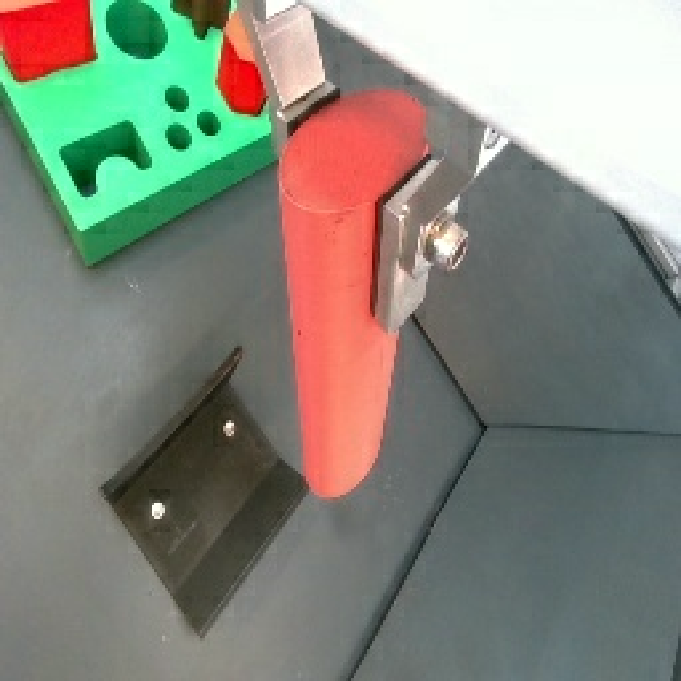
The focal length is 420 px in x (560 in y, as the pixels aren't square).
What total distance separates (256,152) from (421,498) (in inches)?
12.63

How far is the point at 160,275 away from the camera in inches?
15.19

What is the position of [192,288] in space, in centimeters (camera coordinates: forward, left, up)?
(39.5, 13.3, 3.7)

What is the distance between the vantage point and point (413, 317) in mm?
492

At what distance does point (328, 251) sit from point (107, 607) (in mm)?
306

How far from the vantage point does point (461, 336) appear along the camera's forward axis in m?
0.474

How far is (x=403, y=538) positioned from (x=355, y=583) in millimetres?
62

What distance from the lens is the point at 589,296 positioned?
43.4cm

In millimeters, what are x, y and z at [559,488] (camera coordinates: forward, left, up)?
(422, -233, -114)

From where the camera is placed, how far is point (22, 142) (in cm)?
35.8

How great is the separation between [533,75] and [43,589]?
0.373m

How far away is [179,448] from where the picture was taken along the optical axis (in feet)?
1.148

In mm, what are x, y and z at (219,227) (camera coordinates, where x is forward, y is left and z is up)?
(421, 115, 86)

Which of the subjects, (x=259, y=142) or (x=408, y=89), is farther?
(x=408, y=89)

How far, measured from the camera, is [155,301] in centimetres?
37.8

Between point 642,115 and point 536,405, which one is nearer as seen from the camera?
point 642,115

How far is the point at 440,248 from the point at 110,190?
0.320 m

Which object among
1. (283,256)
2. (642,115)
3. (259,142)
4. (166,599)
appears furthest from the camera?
(283,256)

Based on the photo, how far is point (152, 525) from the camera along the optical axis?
1.075 ft

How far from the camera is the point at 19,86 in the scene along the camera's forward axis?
32.7 centimetres

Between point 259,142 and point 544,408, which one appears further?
point 544,408

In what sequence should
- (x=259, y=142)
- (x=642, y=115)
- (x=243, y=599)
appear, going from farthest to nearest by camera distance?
1. (x=259, y=142)
2. (x=243, y=599)
3. (x=642, y=115)

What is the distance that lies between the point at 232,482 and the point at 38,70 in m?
0.298
